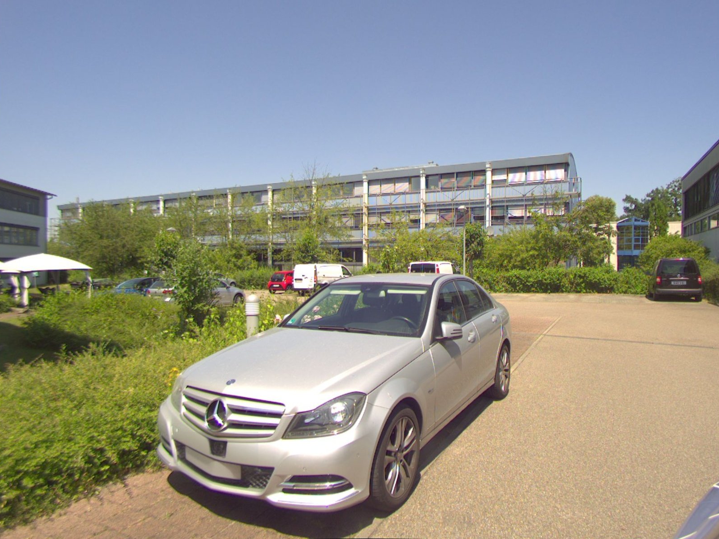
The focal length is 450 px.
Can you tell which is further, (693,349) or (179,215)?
(179,215)

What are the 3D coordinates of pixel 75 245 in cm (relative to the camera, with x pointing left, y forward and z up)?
(2771, 4416, 226)

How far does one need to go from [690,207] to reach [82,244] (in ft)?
192

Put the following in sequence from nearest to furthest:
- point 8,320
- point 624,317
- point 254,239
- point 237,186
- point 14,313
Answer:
1. point 624,317
2. point 8,320
3. point 14,313
4. point 254,239
5. point 237,186

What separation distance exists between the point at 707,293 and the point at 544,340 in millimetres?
14199

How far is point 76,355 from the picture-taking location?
14802 millimetres

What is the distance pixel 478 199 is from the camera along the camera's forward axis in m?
38.3

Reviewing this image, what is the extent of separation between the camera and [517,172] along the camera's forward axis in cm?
3681

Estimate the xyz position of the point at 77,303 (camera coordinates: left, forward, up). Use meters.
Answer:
(10.27, 16.49, -1.19)

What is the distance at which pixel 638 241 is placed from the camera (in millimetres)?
62630

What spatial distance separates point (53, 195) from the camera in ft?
167

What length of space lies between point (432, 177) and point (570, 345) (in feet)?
130

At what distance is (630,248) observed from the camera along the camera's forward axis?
63453 mm

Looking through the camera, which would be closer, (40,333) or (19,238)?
(40,333)

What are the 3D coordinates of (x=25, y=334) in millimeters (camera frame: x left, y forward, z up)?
(11805, 16117, -2211)

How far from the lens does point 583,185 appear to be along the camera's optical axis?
33753 mm

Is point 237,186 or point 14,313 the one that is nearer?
point 14,313

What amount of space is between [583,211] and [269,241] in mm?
30016

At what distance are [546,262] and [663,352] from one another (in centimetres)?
1911

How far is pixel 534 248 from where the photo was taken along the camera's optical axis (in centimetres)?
2633

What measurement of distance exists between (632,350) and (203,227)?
4456 centimetres

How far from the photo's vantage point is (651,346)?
8.30 m

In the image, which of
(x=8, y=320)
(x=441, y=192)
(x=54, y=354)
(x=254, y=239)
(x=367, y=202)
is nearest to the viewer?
(x=54, y=354)
